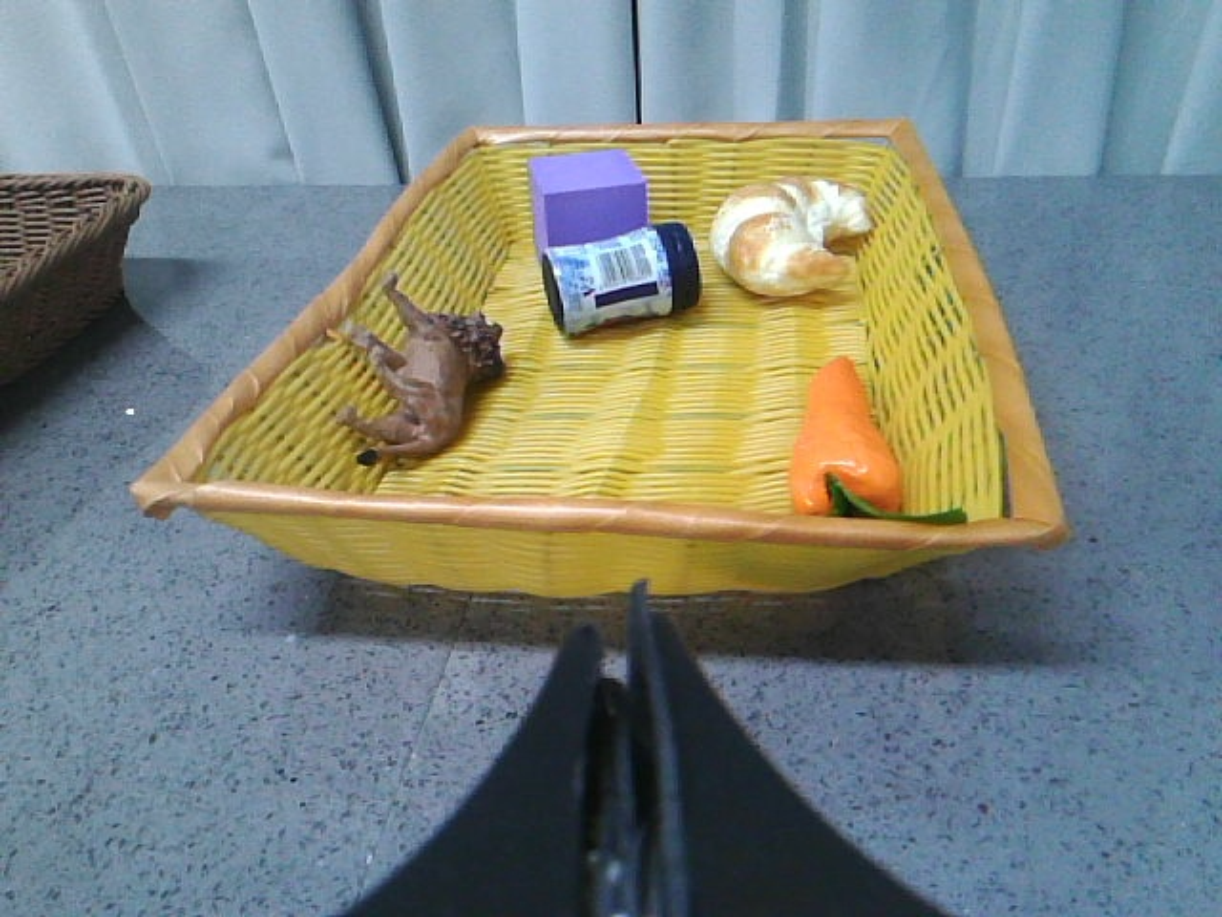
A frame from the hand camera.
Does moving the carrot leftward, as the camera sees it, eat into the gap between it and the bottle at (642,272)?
Yes

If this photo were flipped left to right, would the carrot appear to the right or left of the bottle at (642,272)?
Left

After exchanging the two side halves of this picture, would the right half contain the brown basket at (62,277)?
Yes

